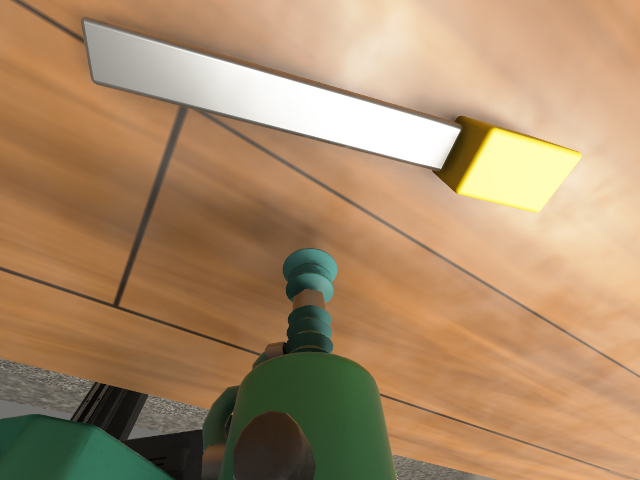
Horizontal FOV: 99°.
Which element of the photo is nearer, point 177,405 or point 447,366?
point 447,366

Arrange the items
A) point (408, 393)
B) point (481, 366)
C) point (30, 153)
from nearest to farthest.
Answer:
point (30, 153) → point (481, 366) → point (408, 393)

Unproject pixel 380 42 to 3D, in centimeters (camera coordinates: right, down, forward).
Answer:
(2.3, -7.4, 10.2)

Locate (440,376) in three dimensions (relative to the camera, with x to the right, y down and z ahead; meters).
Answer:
(0.103, 0.117, 0.232)

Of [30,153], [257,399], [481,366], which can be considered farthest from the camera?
[481,366]

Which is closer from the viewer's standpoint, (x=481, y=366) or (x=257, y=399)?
(x=257, y=399)

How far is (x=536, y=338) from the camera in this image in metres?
0.21

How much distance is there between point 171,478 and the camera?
38.5 centimetres

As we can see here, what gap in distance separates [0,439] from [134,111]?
1.211 feet

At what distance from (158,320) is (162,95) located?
0.14m

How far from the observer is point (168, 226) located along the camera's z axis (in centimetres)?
14.3

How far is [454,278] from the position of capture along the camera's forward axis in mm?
170

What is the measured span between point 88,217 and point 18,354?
0.492 feet

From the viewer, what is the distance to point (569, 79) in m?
0.11

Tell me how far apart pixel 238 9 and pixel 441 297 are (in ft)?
0.60

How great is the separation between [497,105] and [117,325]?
25.1 cm

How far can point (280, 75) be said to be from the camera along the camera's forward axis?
0.318 ft

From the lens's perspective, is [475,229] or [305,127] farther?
[475,229]

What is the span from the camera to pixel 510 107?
0.12m

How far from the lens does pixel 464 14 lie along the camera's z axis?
9.8 centimetres

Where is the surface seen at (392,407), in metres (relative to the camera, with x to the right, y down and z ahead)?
(0.069, 0.160, 0.259)

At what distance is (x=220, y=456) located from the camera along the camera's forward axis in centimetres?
6.6

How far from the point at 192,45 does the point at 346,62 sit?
57 millimetres
